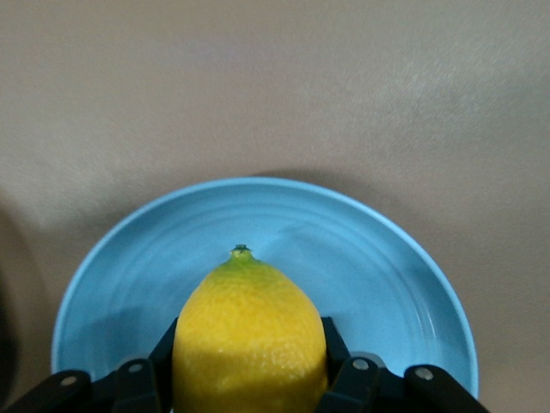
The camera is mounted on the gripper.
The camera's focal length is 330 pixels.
| the surface at (506, 301) distance to camera | 6.7 inches. |
| depth to the surface at (258, 186) | 5.8 inches. |
| the surface at (50, 50) depth (from camera) | 6.5 inches. |
| the surface at (55, 20) range from camera | 6.4 inches. |
| the surface at (473, 370) distance from lens | 5.7 inches. |
